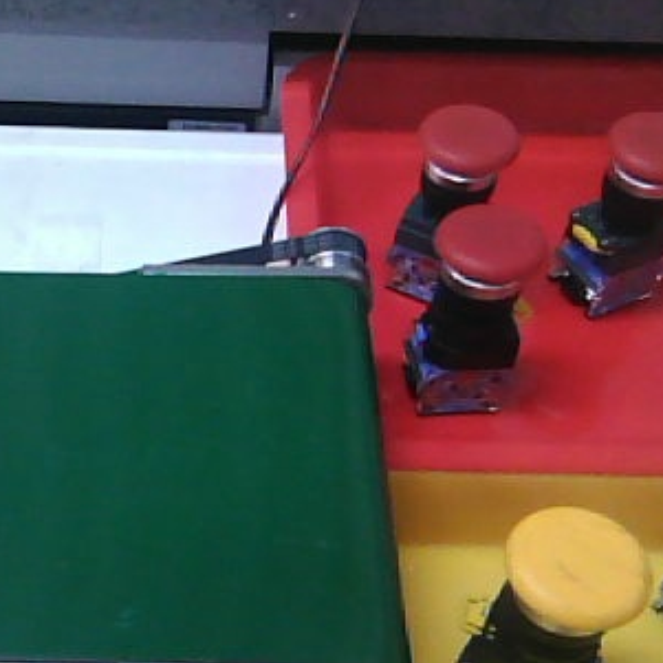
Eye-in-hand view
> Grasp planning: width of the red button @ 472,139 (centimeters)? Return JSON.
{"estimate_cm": 3.6}
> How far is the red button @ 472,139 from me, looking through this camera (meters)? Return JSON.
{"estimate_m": 0.408}
